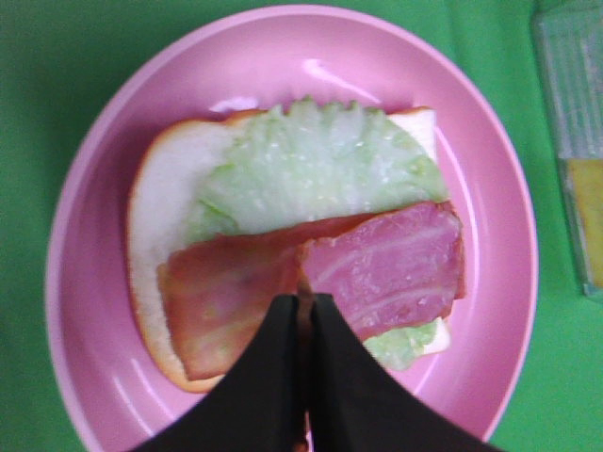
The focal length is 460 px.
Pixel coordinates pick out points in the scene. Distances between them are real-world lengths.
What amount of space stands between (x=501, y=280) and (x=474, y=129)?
0.076m

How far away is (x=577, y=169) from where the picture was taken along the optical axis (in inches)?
10.64

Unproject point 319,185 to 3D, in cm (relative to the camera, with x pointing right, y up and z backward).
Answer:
(0.8, 0.8, -17.7)

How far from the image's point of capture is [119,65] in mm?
171

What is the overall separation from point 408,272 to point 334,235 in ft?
0.109

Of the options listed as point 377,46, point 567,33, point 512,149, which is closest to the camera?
point 377,46

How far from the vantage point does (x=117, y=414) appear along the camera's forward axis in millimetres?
155

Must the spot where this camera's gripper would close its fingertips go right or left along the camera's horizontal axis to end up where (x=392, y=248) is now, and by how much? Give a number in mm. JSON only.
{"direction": "right", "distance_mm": 34}

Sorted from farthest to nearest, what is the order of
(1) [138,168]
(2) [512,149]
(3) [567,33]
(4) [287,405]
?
1. (3) [567,33]
2. (2) [512,149]
3. (1) [138,168]
4. (4) [287,405]

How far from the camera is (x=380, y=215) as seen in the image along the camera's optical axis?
0.176 m

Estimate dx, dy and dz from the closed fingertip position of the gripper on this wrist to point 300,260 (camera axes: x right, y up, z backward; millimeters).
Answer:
(0, 13, -40)

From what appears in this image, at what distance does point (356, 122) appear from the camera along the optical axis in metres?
0.184

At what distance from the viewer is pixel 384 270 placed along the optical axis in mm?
170

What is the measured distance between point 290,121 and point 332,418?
122 mm

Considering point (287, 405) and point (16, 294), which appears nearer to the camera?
point (287, 405)

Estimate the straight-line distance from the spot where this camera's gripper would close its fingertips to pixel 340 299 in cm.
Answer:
4.4

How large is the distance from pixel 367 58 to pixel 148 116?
0.095m

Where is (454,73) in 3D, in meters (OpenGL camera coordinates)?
(0.066, 0.056, -0.200)

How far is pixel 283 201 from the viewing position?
17.0 centimetres

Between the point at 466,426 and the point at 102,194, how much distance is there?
0.188 m

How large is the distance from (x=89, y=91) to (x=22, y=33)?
0.088 ft

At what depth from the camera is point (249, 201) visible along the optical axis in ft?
0.537

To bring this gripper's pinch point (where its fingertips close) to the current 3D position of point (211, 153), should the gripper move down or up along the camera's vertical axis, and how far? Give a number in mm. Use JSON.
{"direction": "up", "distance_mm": 49}

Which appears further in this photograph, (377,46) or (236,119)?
(377,46)

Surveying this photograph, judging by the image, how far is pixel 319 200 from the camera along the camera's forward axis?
0.581ft

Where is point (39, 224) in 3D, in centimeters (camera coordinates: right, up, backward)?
(-8.9, -0.7, -16.1)

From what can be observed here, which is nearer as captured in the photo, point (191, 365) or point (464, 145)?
point (191, 365)
